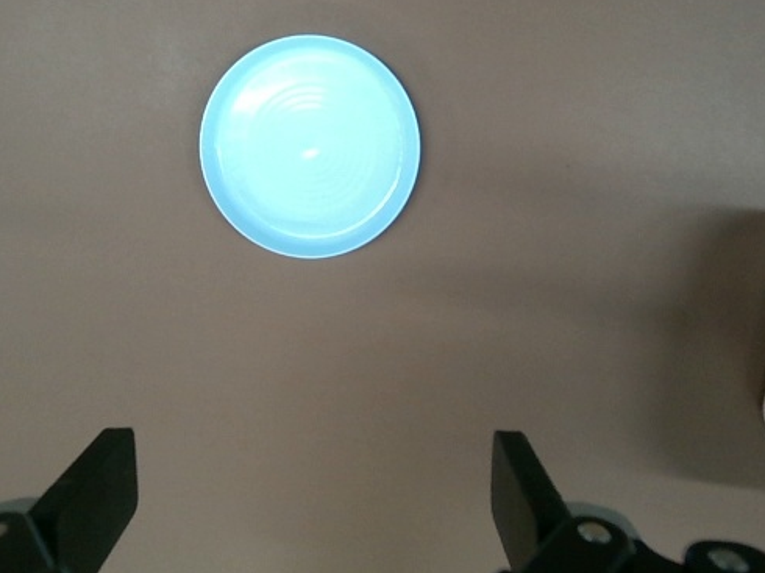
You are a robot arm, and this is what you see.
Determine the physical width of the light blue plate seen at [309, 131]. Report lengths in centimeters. 18.4 centimeters
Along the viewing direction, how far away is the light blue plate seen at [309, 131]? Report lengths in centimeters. 51.3 centimeters
